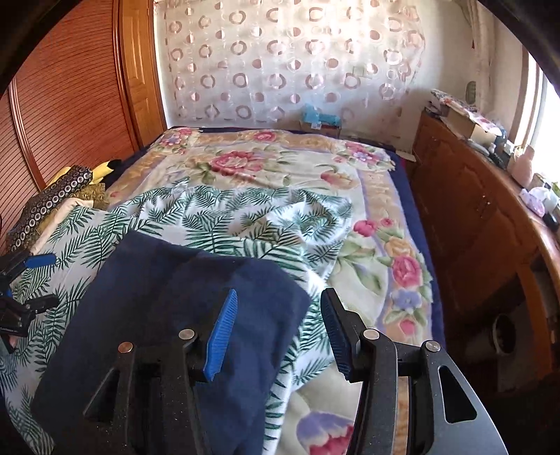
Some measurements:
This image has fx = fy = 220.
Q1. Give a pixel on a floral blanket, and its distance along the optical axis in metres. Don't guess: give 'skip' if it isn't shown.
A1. [385, 245], 0.57m

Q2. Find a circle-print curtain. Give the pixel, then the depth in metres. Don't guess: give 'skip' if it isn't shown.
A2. [280, 63], 1.30m

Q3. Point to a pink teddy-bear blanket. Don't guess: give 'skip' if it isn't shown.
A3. skip

